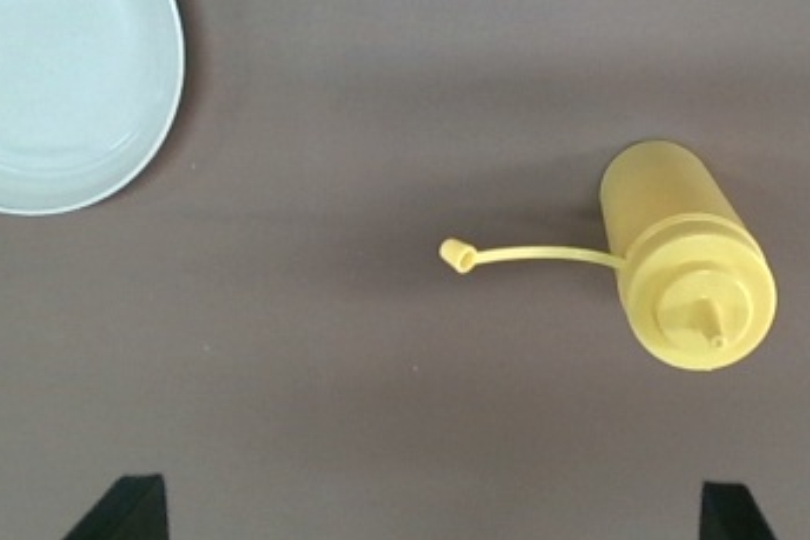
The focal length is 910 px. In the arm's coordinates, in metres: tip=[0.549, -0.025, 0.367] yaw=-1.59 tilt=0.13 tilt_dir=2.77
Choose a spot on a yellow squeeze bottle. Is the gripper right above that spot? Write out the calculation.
Yellow squeeze bottle: at (696, 285)
Going straight down, the gripper lands at: (503, 127)
Offset right in the picture ≈ 0.078 m
Offset up in the picture ≈ -0.023 m
Picture right, in the arm's axes = (cos(yaw), sin(yaw)) = (cos(-1.59), sin(-1.59)) = (-0.019, -1.000)
Picture up, in the arm's axes = (-sin(yaw), cos(yaw)) = (1.000, -0.019)
Move = offset right × picture right + offset up × picture up = 0.078 × (-0.019, -1.000) + (-0.023) × (1.000, -0.019) = (-0.024, -0.078) m
Target = tip + move = (0.549, -0.025) + (-0.024, -0.078) = (0.525, -0.103) m
Length of the move = √((-0.024)² + (-0.078)²) = 0.082 m
Lined up (within 0.02 m)? 0.082 ≥ 0.02, so no
